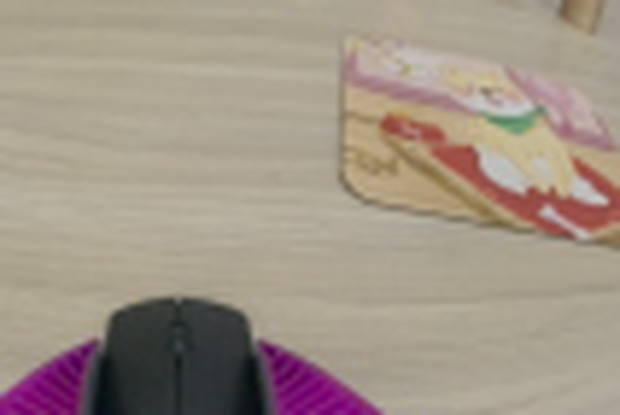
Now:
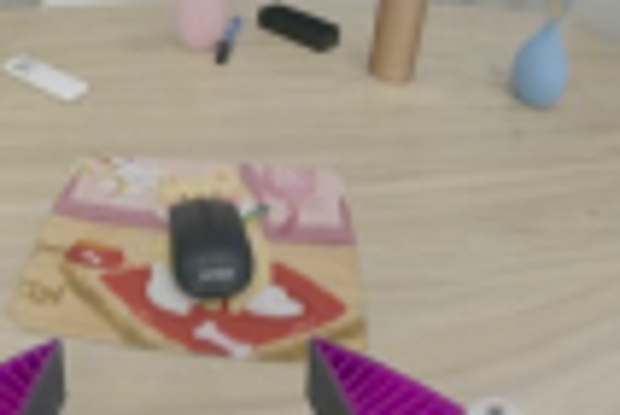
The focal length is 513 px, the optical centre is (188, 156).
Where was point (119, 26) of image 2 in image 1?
out of view
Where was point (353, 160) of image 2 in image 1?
[587, 85]
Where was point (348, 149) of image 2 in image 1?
[578, 75]
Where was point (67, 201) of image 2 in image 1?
[355, 74]
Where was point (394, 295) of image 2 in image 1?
out of view
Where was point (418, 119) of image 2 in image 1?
[615, 64]
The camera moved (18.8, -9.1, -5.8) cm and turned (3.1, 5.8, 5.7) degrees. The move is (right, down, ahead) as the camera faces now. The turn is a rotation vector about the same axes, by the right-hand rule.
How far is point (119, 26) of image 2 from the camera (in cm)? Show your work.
Match in image 1: out of view, so can't triangulate
Estimated depth ≈ 76.5 cm
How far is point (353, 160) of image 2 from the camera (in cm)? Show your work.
Match in image 1: (587, 85)
Lens distortion: too large to triangulate
Estimated depth ≈ 49.7 cm
